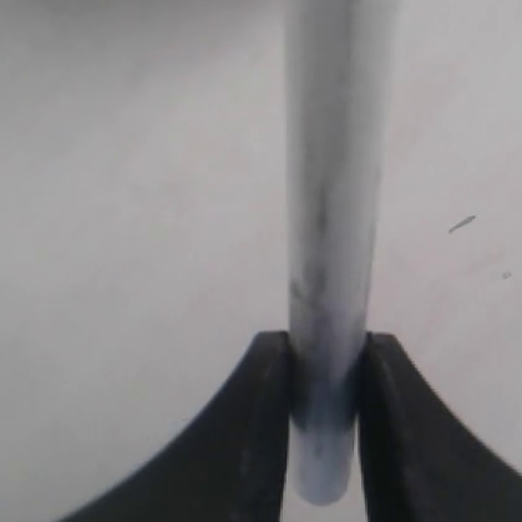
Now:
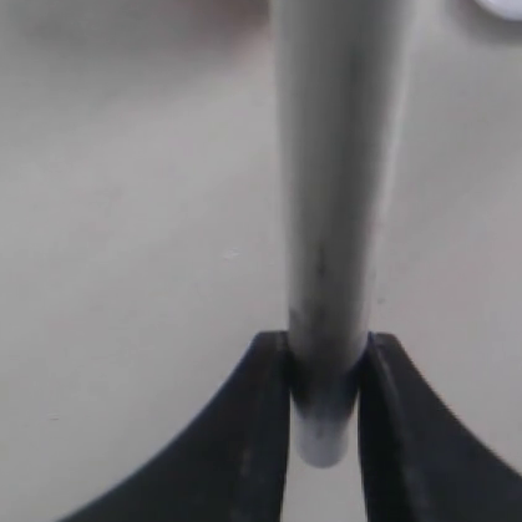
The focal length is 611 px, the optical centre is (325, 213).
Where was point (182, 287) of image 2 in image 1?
[273, 283]
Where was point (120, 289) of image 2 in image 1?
[205, 293]
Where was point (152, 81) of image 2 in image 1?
[188, 31]
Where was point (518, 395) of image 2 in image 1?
out of view
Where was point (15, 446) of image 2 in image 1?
[137, 451]
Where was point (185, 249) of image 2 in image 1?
[268, 242]
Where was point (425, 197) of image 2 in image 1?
out of view
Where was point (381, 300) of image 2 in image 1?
[504, 274]
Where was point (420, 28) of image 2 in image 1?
out of view
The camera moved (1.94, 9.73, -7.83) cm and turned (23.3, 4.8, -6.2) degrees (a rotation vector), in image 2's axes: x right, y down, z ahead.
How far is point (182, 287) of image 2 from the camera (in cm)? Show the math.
Same point in image 1: (273, 283)
Lens distortion: small
Without the rotation = (273, 283) rotated by (-23.3, -4.8, 6.2) degrees = (186, 555)
Parallax in y = 555 - 287 = 268 px
Pixels from centre = 555 - 213 = 342 px
Depth = (focal length · move down - pixels from centre · move ahead) / parallax = (611 · 9.73 - 342 · (-7.83)) / 268 = (5945.03 - (-2677.86)) / 268 = 8622.89 / 268 = 32.2 cm
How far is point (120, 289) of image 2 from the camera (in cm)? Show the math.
Same point in image 1: (205, 293)
Lens distortion: small
Without the rotation = (205, 293) rotated by (-23.3, -4.8, 6.2) degrees = (103, 561)
Parallax in y = 561 - 289 = 272 px
Pixels from centre = 561 - 213 = 348 px
Depth = (focal length · move down - pixels from centre · move ahead) / parallax = (611 · 9.73 - 348 · (-7.83)) / 272 = (5945.03 - (-2724.84)) / 272 = 8669.87 / 272 = 31.9 cm
